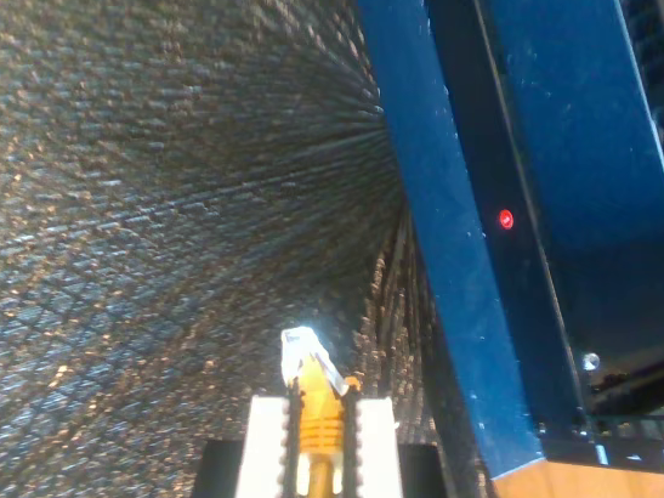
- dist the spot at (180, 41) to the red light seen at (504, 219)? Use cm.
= 21.4
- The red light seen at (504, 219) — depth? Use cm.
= 44.5
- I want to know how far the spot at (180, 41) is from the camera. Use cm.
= 34.8
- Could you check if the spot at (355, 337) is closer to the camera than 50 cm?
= Yes.
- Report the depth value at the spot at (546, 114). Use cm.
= 49.9
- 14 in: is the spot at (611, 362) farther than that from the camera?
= Yes.
